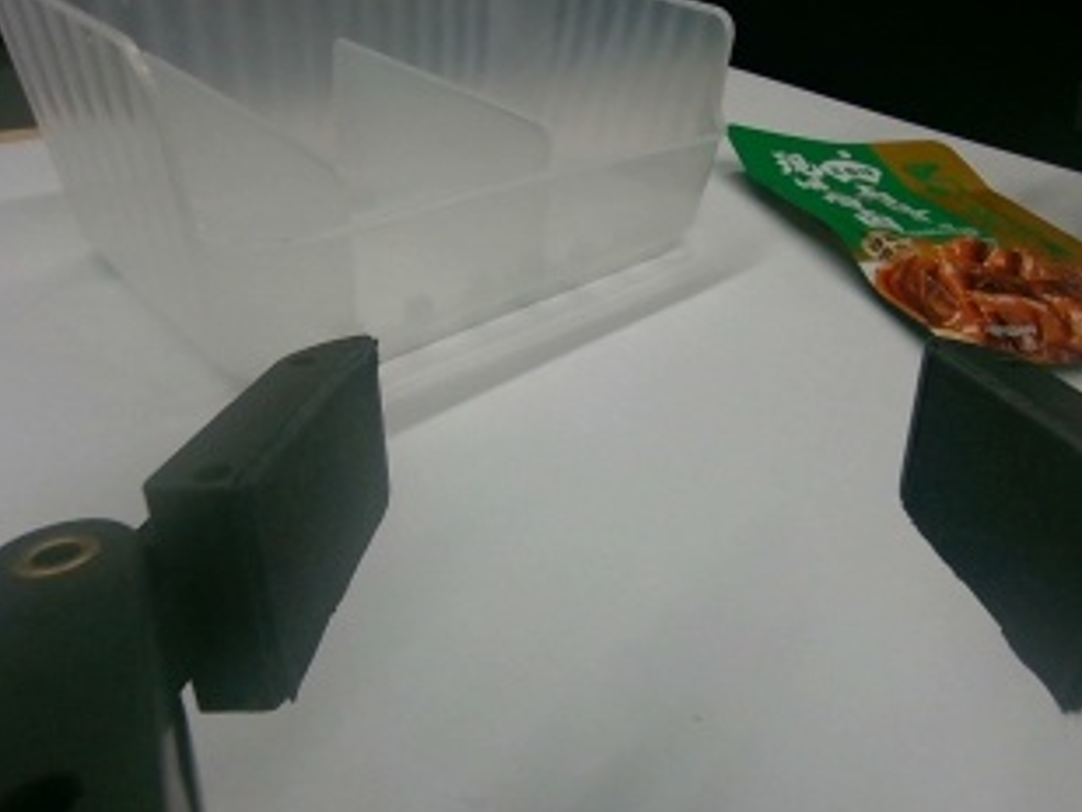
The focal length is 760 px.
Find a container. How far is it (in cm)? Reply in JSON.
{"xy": [365, 159], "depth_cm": 31.7}
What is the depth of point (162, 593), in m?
0.072
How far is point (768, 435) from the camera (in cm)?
23.9
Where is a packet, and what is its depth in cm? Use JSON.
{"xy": [1003, 285], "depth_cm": 32.5}
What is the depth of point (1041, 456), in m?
0.078
